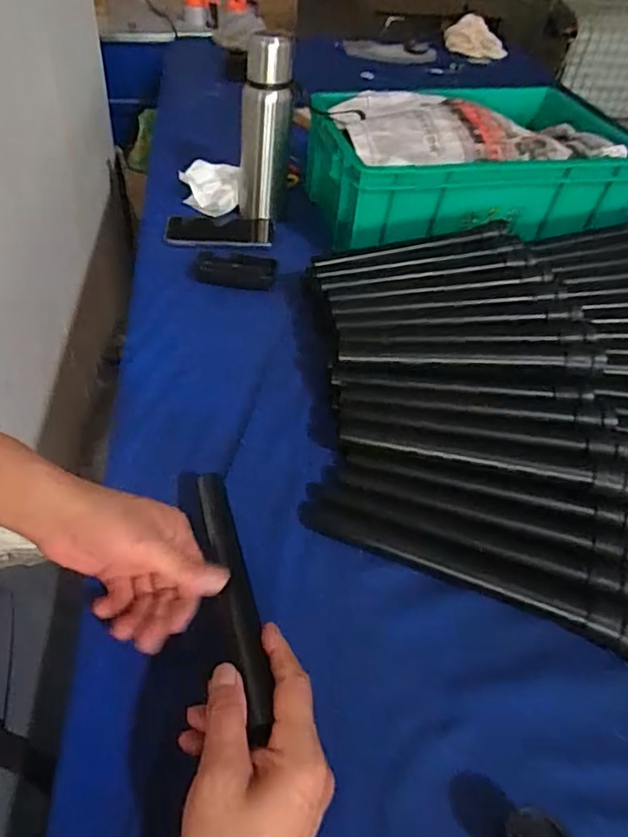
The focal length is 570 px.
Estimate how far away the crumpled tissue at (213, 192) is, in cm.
92.3
